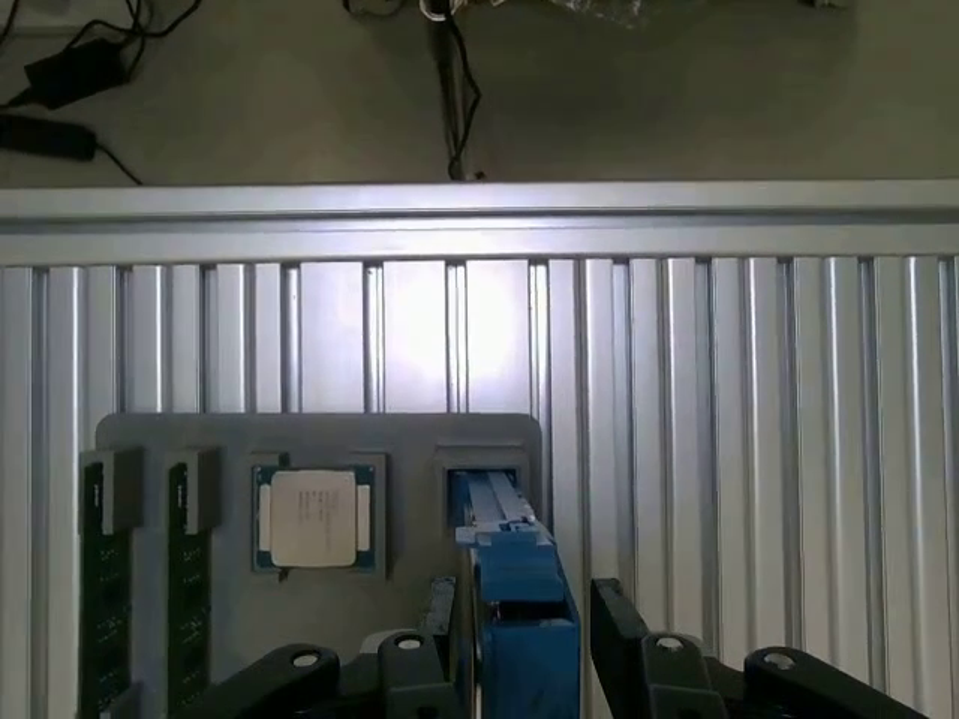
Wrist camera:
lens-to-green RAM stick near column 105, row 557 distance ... 24.6 centimetres
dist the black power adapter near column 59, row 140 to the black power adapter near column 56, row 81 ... 11.0 centimetres
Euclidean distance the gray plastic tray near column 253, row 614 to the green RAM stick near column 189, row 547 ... 4.4 centimetres
